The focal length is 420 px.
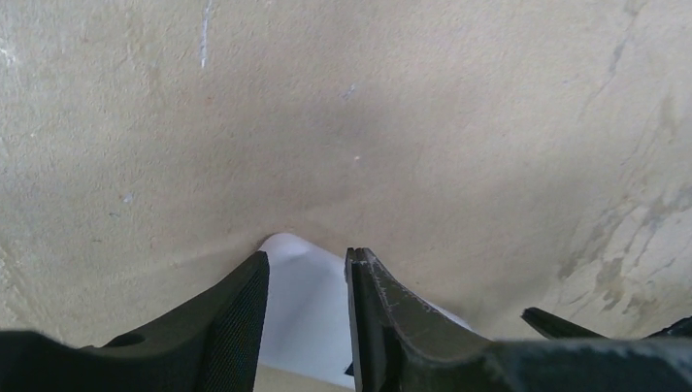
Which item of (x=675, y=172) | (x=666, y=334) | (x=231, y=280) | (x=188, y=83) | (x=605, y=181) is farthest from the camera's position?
(x=666, y=334)

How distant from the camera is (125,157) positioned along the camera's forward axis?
0.139 metres

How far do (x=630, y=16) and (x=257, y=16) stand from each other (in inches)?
7.42

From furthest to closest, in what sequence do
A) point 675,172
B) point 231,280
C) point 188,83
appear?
point 675,172 → point 188,83 → point 231,280

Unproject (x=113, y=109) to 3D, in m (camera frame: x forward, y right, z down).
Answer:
(0.132, -0.076, -0.028)

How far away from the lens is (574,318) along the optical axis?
29.1cm

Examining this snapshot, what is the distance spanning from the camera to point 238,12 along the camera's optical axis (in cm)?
13.7

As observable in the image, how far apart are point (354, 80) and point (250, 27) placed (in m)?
0.044

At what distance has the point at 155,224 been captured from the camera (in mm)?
151

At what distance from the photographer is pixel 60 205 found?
136mm

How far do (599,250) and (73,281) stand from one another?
29.1 centimetres

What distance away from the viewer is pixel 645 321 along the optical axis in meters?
0.336

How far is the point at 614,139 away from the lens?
239 millimetres

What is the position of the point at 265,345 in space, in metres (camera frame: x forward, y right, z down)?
(0.175, -0.034, 0.063)

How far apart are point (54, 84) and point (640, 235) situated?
0.337 metres

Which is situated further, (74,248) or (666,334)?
(666,334)

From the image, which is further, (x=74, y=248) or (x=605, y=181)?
(x=605, y=181)

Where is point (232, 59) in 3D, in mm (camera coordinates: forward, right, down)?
(141, -39, -47)

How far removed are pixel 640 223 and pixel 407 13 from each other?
22.9 centimetres

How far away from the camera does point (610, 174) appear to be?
249 mm

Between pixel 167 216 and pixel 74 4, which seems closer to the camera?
pixel 74 4

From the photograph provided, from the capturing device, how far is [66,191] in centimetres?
13.5

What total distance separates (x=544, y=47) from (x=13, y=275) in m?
0.234
